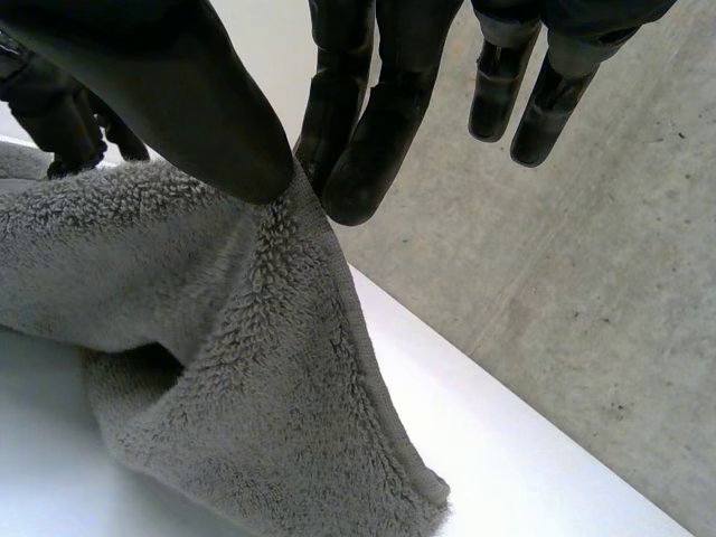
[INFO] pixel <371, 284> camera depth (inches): 32.3
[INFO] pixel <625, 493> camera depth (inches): 21.5
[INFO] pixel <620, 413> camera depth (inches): 23.2
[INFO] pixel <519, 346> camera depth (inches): 26.6
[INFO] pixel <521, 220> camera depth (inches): 27.2
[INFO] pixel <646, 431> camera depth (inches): 22.5
